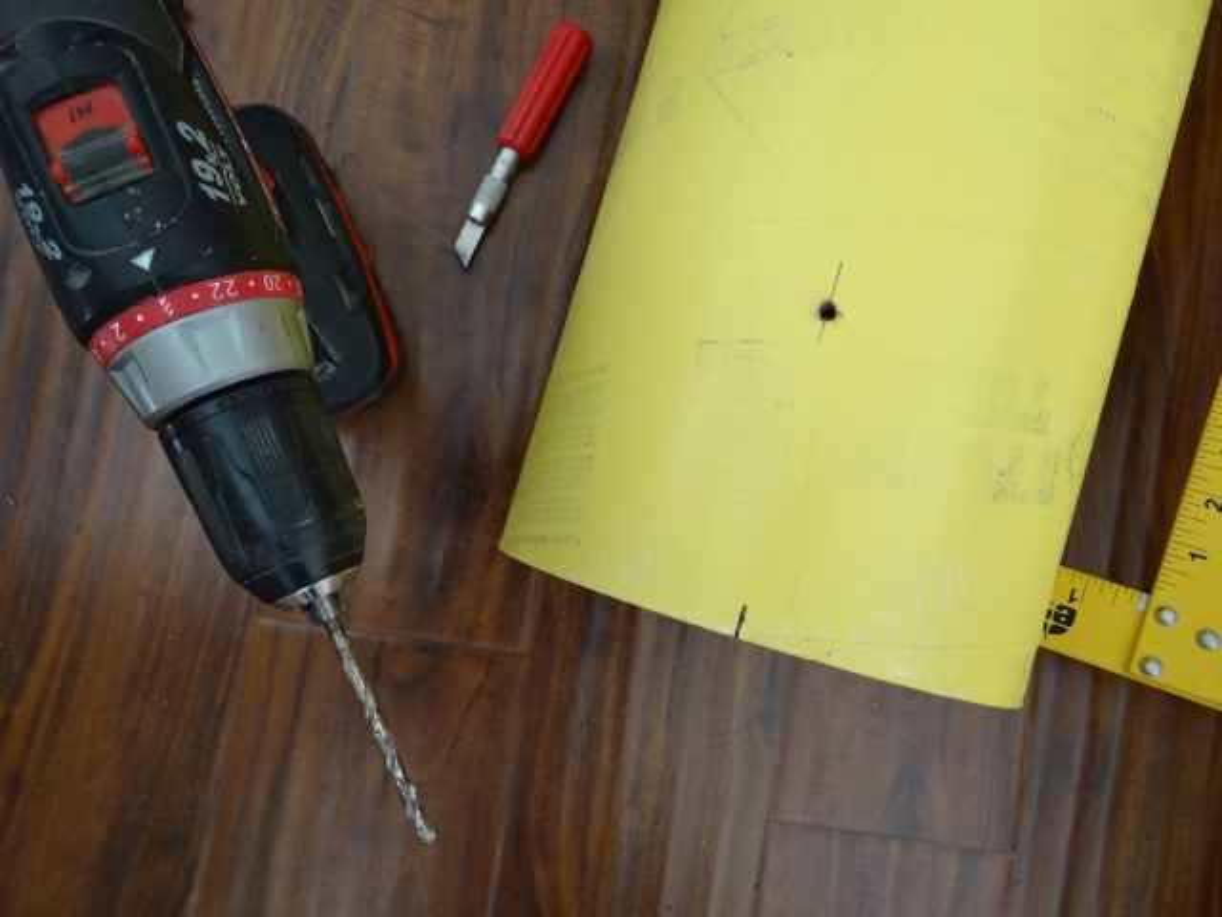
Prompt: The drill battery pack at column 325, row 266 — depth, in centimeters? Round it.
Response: 46 centimeters

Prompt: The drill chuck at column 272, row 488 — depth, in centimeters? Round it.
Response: 35 centimeters

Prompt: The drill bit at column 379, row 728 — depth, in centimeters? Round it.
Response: 39 centimeters

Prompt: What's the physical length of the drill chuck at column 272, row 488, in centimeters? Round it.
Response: 7 centimeters

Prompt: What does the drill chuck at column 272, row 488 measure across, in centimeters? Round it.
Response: 4 centimeters

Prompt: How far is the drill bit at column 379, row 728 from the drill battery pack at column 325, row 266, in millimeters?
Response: 170 millimeters

